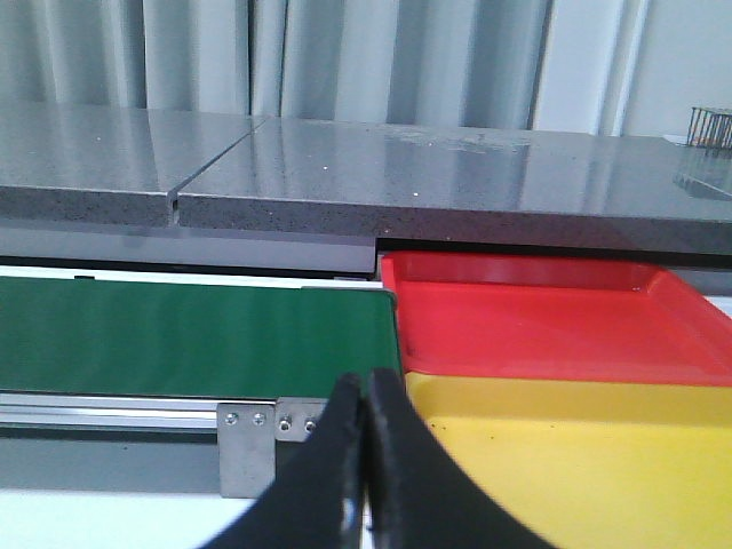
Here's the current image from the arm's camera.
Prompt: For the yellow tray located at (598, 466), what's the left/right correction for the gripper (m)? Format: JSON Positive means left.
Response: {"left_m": -0.154}

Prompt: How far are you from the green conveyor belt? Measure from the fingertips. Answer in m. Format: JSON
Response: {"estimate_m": 0.324}

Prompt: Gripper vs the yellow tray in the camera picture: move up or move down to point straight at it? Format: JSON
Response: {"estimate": "down"}

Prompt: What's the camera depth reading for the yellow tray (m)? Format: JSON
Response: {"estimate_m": 0.382}

